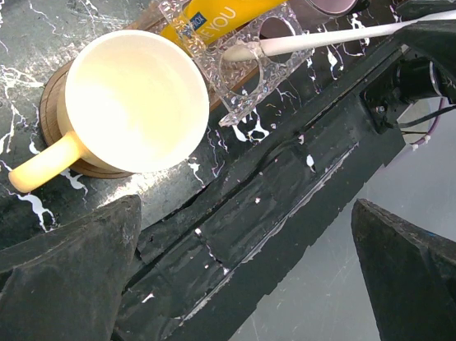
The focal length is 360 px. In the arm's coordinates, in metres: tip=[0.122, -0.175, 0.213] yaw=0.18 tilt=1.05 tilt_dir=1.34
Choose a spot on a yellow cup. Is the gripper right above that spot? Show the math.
Yellow cup: pixel (134, 101)
Spot straight below the gripper: (117, 189)
Offset right in the picture ≈ -0.020 m (measured in the arm's xy plane; from this camera angle, the point appears right of the landing spot)
Offset up in the picture ≈ 0.056 m
Picture right, in the arm's axes = (cos(yaw), sin(yaw)) = (cos(0.18), sin(0.18)) = (0.984, 0.179)
Picture up, in the arm's axes = (-sin(yaw), cos(yaw)) = (-0.179, 0.984)
Move = offset right × picture right + offset up × picture up = -0.020 × (0.984, 0.179) + 0.056 × (-0.179, 0.984) = (-0.030, 0.052) m
New position = tip + move = (0.122, -0.175) + (-0.030, 0.052) = (0.092, -0.123) m
Length of the move = √((-0.030)² + 0.052²) = 0.060 m
Lined up (within 0.02 m)? 0.060 ≥ 0.02, so no
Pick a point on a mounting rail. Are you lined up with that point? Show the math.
Mounting rail: pixel (253, 200)
Spot straight below the gripper: (117, 189)
Offset right in the picture ≈ 0.148 m
Offset up in the picture ≈ -0.015 m
Picture right, in the arm's axes = (cos(yaw), sin(yaw)) = (cos(0.18), sin(0.18)) = (0.984, 0.179)
Picture up, in the arm's axes = (-sin(yaw), cos(yaw)) = (-0.179, 0.984)
Move = offset right × picture right + offset up × picture up = 0.148 × (0.984, 0.179) + (-0.015) × (-0.179, 0.984) = (0.148, 0.012) m
New position = tip + move = (0.122, -0.175) + (0.148, 0.012) = (0.270, -0.163) m
Length of the move = √(0.148² + 0.012²) = 0.148 m
Lined up (within 0.02 m)? 0.148 ≥ 0.02, so no
